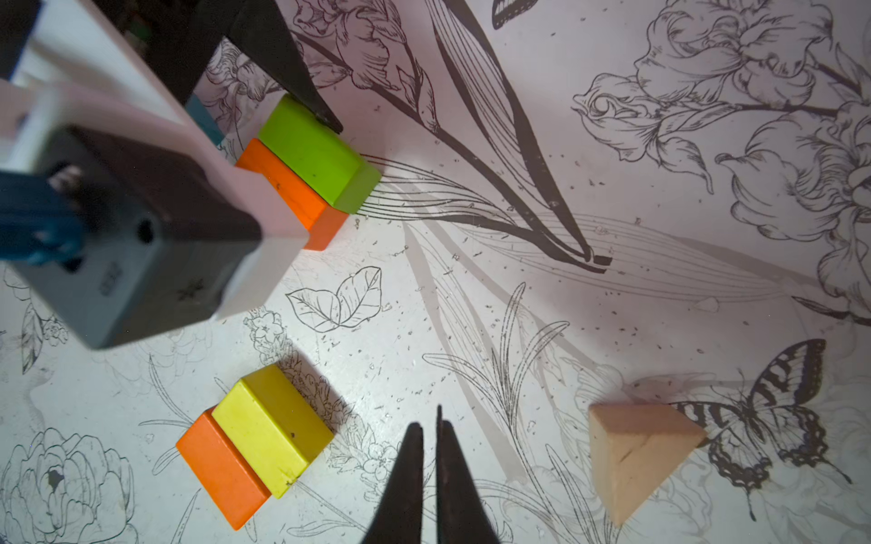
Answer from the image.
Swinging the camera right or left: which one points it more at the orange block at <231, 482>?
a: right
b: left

b

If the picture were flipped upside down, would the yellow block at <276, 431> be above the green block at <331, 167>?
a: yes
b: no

a

